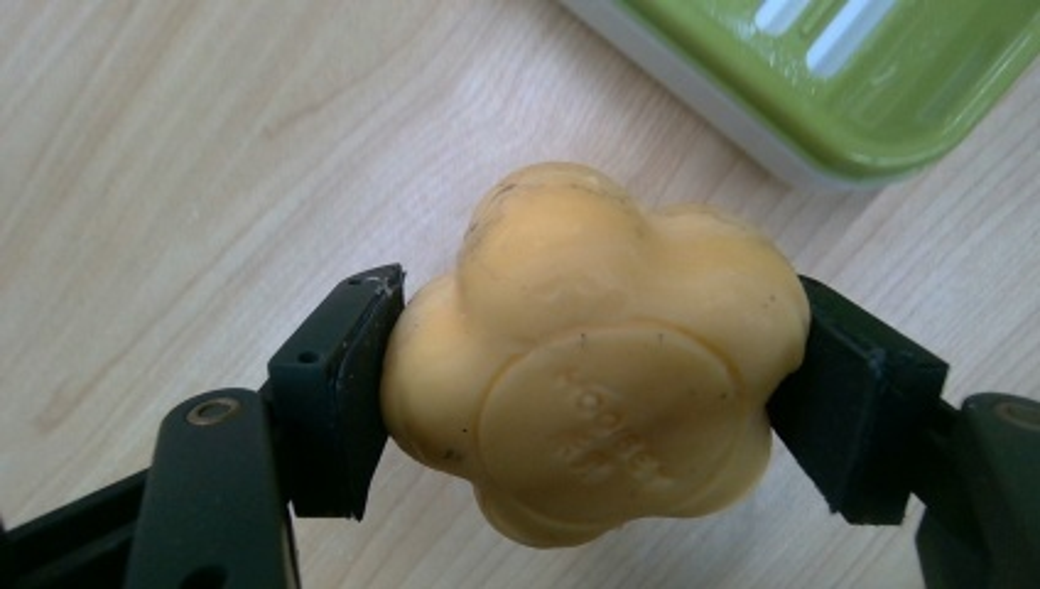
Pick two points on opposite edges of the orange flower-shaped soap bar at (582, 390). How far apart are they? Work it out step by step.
Real size ≈ 4.6 cm
Edge pixels: (532, 542), (642, 212)
Size in pixels = √((642 − 532)² + (542 − 212)²) = 348 px
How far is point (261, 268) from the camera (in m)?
0.157
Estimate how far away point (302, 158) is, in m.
0.154
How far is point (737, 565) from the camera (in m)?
0.161
